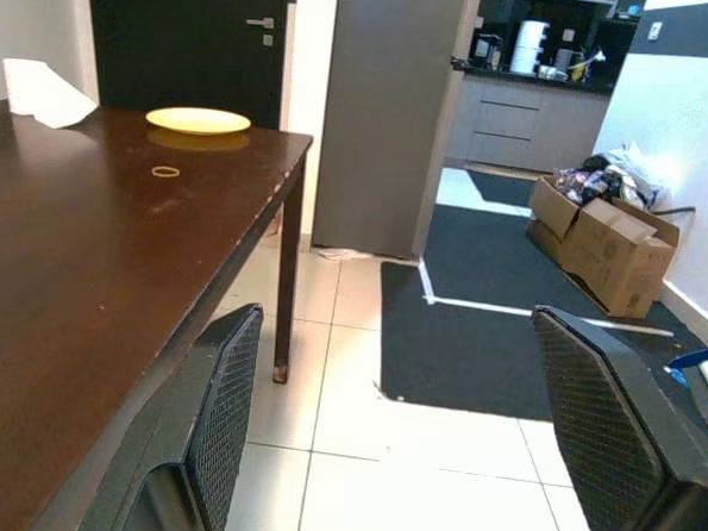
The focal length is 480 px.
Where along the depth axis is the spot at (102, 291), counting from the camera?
About 36.6 centimetres

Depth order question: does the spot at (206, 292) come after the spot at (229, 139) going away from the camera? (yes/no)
No

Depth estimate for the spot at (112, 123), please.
About 86.3 centimetres

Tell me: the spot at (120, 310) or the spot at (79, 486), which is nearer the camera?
The spot at (79, 486)

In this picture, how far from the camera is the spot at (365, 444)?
About 111.6 centimetres

